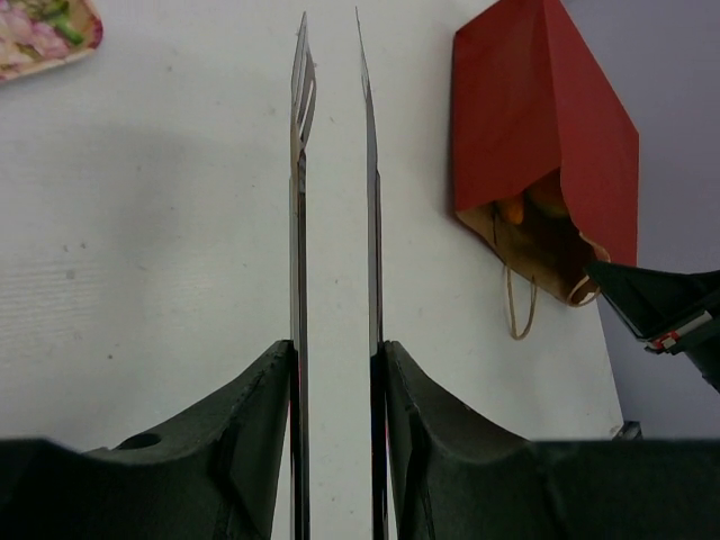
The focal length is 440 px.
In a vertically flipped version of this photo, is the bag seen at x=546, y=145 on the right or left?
right
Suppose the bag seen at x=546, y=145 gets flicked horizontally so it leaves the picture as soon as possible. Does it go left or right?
right
